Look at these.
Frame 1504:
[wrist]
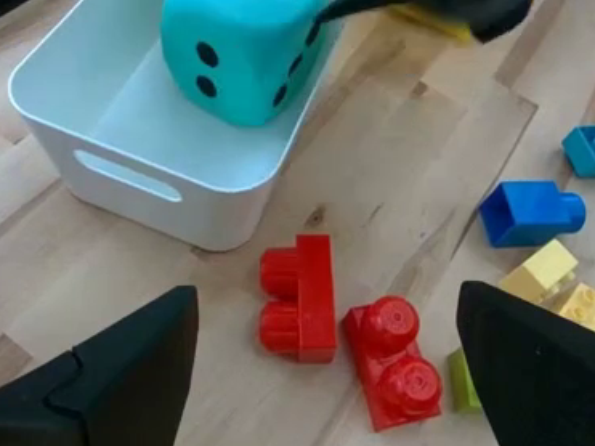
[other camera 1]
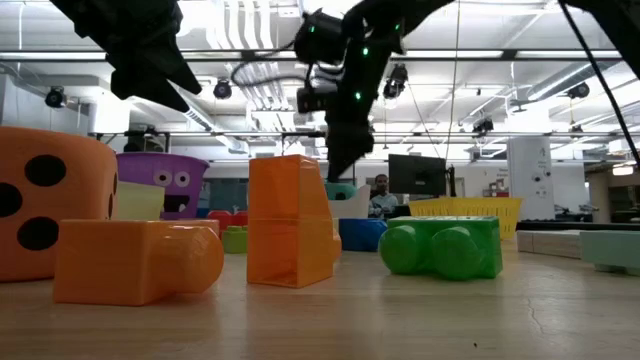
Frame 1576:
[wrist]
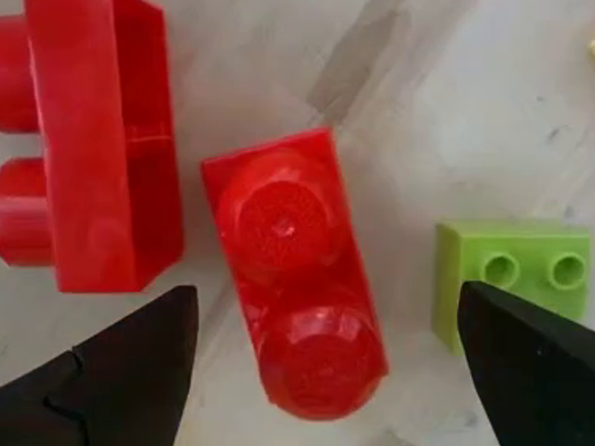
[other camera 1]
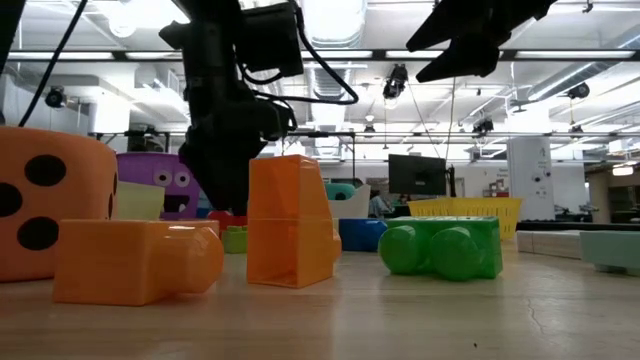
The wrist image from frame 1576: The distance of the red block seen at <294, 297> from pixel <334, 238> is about 1.9 cm.
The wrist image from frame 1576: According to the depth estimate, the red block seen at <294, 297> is 11.5 cm from the camera.
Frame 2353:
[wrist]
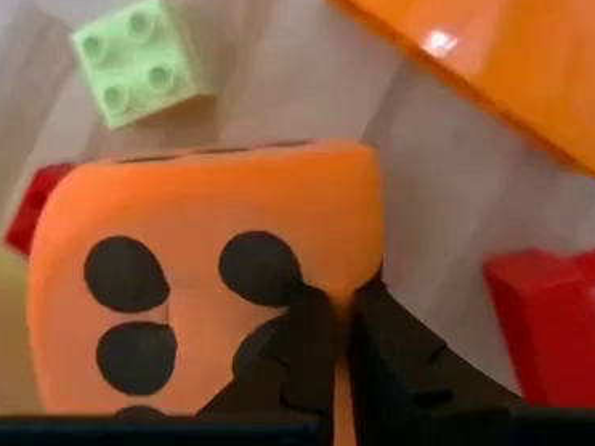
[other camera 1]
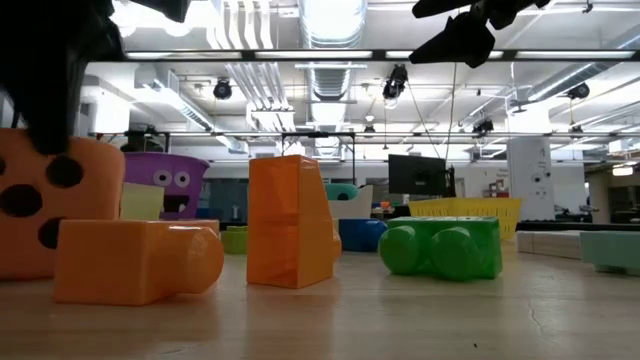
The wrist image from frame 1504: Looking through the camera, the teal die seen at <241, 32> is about 28.5 cm away.
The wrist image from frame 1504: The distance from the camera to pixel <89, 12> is 29.5 cm.
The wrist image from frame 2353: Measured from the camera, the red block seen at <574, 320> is 14.0 cm away.
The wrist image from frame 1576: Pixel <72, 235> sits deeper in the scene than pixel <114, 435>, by 3.8 cm.
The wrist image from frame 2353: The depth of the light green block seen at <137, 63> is 15.2 cm.
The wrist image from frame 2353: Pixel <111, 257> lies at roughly 9.9 cm from the camera.
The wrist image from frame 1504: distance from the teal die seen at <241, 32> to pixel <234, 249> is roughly 12.4 cm
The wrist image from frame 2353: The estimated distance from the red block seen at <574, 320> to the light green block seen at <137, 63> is 14.2 cm.
